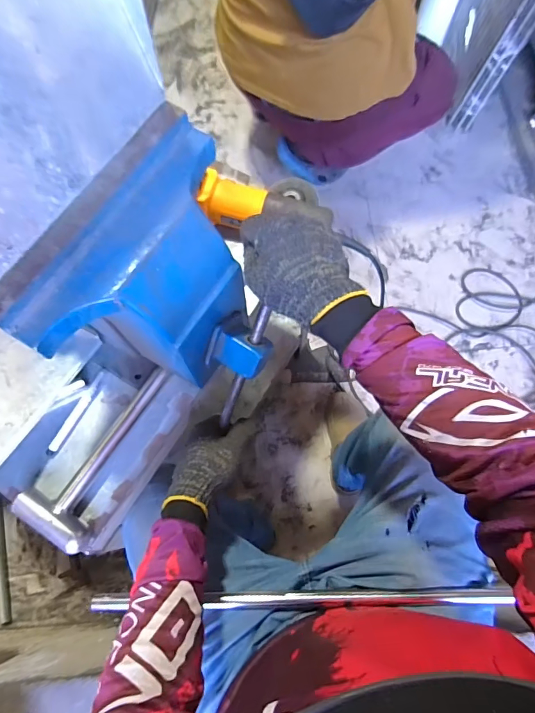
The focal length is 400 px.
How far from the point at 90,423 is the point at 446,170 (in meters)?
1.319

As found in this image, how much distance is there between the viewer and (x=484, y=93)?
129.5 centimetres

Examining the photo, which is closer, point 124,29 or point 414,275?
point 124,29

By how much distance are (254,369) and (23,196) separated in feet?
0.850

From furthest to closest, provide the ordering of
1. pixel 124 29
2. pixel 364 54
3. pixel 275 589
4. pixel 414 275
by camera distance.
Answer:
pixel 414 275
pixel 364 54
pixel 275 589
pixel 124 29

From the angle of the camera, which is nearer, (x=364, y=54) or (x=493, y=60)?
(x=364, y=54)

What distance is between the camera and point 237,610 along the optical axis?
468mm

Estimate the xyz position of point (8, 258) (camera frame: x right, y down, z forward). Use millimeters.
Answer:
(-205, -75, 329)

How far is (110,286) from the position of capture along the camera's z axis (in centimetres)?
34.9

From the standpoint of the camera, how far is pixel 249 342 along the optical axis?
460 mm

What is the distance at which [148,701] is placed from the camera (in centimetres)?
31.0

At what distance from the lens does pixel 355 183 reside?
1.327 meters

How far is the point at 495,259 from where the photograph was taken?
1.213 m

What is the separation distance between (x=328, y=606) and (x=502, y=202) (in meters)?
1.299

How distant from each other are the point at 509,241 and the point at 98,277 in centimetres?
125.9

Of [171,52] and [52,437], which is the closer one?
[52,437]

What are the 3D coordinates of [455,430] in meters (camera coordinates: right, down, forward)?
(0.148, 0.060, 0.309)

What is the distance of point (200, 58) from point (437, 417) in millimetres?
1671

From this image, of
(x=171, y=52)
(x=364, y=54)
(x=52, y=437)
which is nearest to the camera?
(x=52, y=437)

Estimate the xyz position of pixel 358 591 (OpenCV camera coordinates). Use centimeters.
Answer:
(11.1, 28.9, 46.1)

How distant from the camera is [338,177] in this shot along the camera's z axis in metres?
1.325

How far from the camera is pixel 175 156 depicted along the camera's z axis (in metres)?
0.395

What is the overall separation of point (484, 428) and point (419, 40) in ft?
3.858
